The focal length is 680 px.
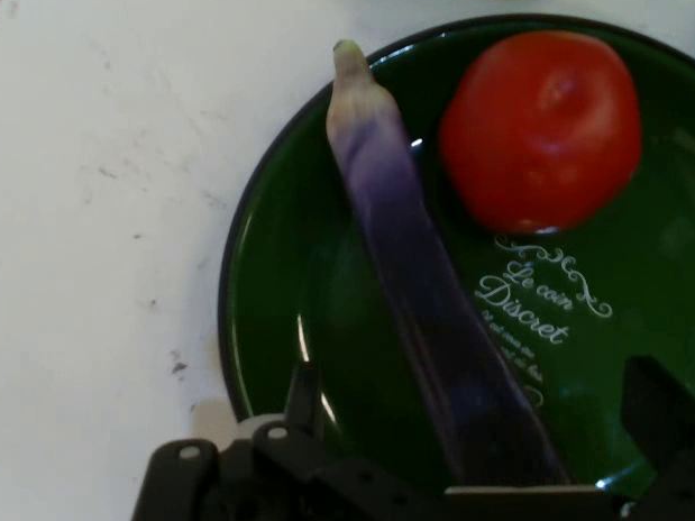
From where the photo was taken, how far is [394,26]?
0.307 metres

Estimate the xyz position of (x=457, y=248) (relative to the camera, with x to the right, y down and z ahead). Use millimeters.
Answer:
(45, -5, 277)

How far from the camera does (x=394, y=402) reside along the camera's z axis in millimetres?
267

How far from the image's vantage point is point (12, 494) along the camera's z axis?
276 mm

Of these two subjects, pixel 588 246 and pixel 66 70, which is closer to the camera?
pixel 588 246

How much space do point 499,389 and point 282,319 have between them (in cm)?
8.7

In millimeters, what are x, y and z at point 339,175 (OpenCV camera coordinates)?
(-3, -34, 273)

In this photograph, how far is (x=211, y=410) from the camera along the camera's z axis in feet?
0.907

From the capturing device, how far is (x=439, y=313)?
23.9cm

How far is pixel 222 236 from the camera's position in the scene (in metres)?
0.293

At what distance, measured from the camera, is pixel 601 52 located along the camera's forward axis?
0.235 m

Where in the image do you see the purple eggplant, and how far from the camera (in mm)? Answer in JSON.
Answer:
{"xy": [422, 284], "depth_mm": 243}

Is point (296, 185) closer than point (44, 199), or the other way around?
point (296, 185)

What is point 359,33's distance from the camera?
0.308 m

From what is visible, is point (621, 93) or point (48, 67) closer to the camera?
point (621, 93)

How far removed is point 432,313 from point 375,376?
4.5cm

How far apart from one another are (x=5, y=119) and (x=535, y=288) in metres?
0.249

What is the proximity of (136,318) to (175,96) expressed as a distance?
0.336ft
